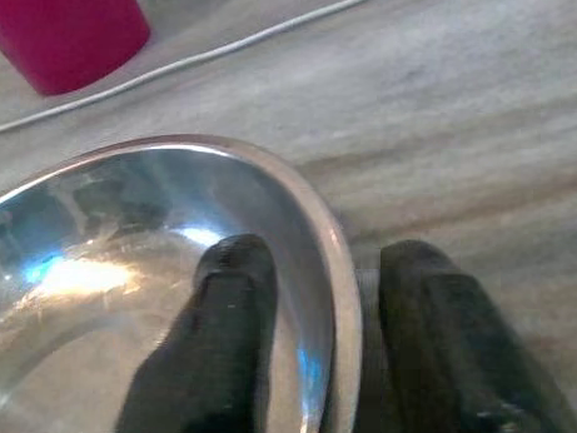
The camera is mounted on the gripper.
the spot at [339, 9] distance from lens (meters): 0.24
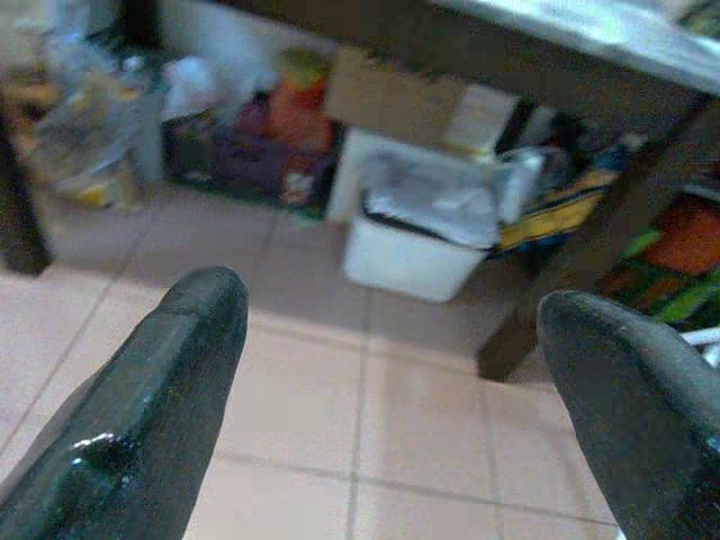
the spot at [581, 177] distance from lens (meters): 1.00
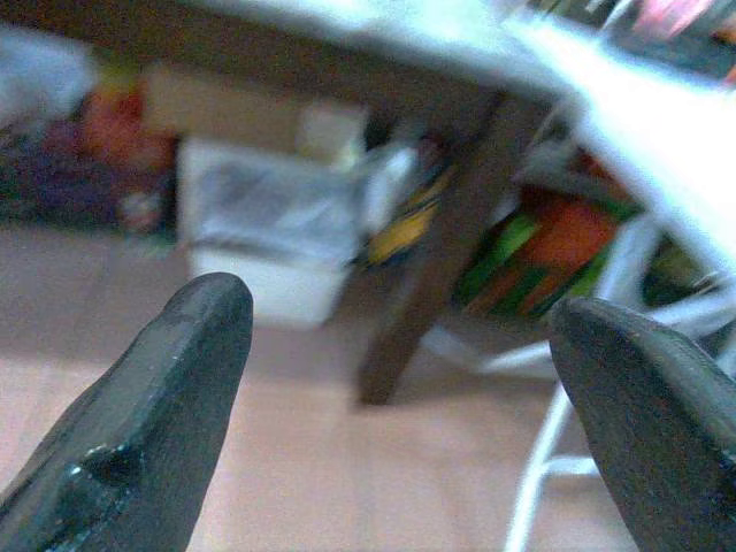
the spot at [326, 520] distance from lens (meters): 0.80
